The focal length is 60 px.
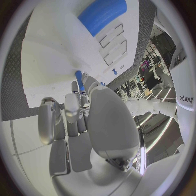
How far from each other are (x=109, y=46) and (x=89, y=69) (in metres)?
0.079

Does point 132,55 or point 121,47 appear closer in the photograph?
point 121,47

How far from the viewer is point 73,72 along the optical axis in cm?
13.4

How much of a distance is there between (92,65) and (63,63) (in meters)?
0.076

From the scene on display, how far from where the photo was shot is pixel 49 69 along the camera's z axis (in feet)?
0.275

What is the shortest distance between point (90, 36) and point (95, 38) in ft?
0.033

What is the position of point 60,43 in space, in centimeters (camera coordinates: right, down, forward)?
(-5.9, -7.2, 6.3)

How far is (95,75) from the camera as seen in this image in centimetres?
20.0

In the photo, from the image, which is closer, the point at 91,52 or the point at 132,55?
the point at 91,52

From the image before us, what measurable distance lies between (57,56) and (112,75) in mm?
251

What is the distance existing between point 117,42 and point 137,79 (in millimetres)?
3420

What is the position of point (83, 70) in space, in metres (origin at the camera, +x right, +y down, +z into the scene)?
(-0.037, -0.062, 0.145)

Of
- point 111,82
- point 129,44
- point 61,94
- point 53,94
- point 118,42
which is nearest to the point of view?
point 118,42

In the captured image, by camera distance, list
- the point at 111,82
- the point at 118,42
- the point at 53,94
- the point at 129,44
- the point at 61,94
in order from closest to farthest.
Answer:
the point at 118,42 < the point at 129,44 < the point at 53,94 < the point at 61,94 < the point at 111,82

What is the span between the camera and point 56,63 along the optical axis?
0.084 metres

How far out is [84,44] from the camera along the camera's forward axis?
0.282 feet

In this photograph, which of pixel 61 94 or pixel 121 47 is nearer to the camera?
pixel 121 47

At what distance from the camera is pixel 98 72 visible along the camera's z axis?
0.633 feet

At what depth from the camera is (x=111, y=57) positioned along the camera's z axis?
128mm

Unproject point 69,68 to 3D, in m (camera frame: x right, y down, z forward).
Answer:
(-0.063, -0.056, 0.116)

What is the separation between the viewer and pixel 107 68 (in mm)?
194

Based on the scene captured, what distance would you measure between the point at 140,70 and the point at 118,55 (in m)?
2.133

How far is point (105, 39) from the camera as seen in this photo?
0.275 ft
